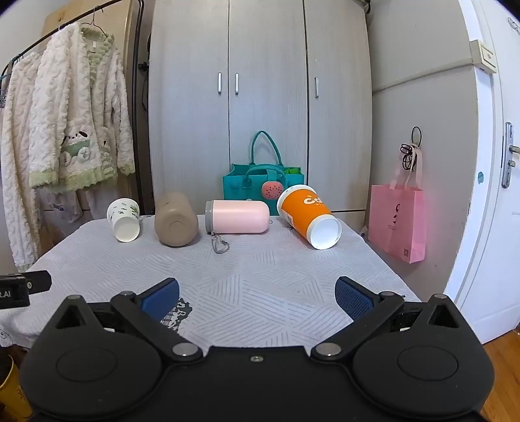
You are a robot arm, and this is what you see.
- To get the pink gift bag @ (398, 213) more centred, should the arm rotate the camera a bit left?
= no
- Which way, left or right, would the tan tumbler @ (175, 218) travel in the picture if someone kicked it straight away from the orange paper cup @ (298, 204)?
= left
